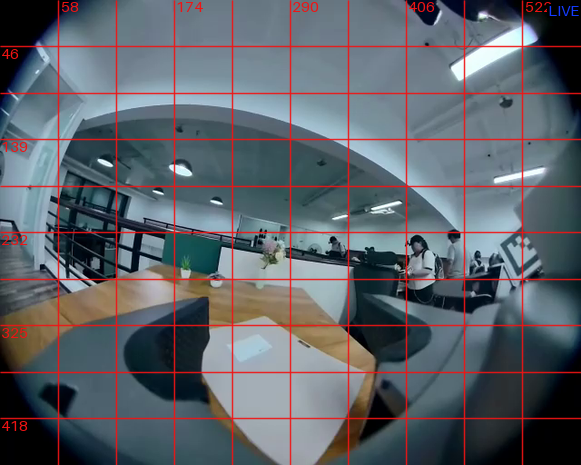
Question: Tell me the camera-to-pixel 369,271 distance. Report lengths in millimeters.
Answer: 1065 mm.

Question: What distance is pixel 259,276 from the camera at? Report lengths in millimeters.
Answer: 774 mm.

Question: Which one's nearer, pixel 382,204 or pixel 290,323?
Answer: Pixel 290,323.

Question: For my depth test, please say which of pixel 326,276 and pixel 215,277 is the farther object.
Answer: Pixel 326,276.

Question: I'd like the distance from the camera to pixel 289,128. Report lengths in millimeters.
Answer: 1124 mm.

